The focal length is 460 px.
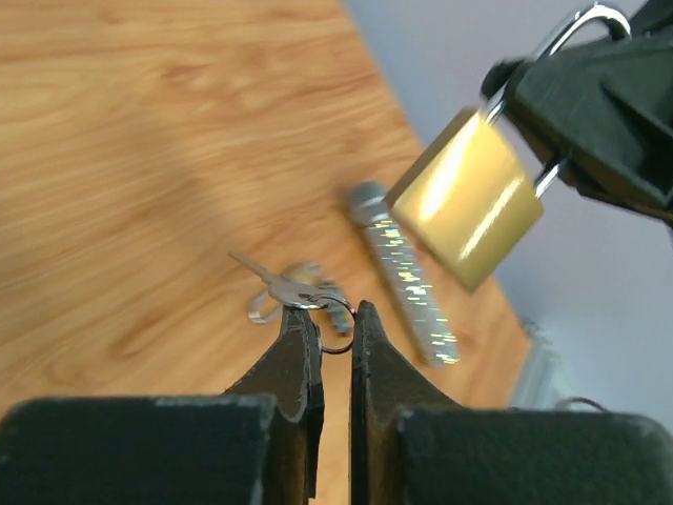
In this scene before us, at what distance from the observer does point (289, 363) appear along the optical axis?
0.092 m

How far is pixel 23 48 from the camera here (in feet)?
1.132

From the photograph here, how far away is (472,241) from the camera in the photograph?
16.7cm

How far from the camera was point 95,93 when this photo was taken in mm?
372

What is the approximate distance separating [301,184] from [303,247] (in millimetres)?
76

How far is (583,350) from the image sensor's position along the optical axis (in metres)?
0.790

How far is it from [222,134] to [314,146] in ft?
0.417

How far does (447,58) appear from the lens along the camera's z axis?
28.08 inches

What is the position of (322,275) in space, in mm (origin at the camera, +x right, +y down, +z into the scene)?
(-15, 24, 475)

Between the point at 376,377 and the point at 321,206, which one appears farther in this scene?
the point at 321,206

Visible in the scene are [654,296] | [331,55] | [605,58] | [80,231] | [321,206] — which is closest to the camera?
[605,58]

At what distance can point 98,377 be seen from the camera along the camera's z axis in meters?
0.306

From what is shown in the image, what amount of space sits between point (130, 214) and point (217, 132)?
0.132m

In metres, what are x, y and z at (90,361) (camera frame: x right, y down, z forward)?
(-0.165, 0.073, 0.306)

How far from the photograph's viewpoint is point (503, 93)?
155 millimetres

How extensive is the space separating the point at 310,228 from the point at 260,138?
11.0 centimetres

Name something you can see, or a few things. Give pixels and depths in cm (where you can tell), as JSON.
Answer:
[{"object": "key", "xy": [281, 286]}, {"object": "brass padlock", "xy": [465, 198], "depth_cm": 16.1}]

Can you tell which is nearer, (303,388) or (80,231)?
(303,388)
